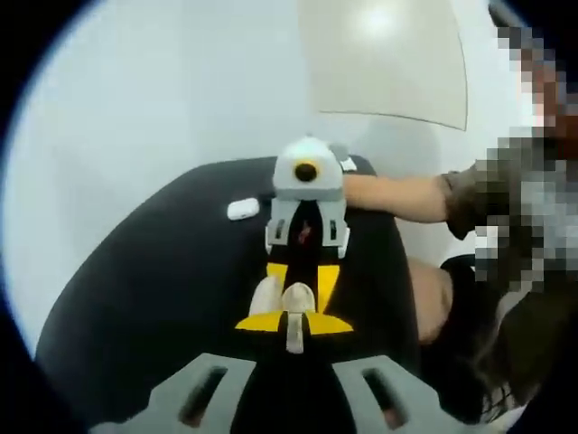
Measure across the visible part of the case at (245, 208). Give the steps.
Real span ≈ 5.8 cm
Endpoints: (227, 213), (259, 205)
Span in the image = √((259 − 227)² + (213 − 205)²) = 33 px
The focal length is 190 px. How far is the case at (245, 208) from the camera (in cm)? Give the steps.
Distance = focal length × real span ÷ span in the image = 190 × 5.8 ÷ 33 = 33.4 cm
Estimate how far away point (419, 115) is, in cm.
47.1
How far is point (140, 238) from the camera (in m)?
0.312
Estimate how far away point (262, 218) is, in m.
0.319
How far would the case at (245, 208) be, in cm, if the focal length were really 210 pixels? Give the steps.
Distance = focal length × real span ÷ span in the image = 210 × 5.8 ÷ 33 = 36.9 cm
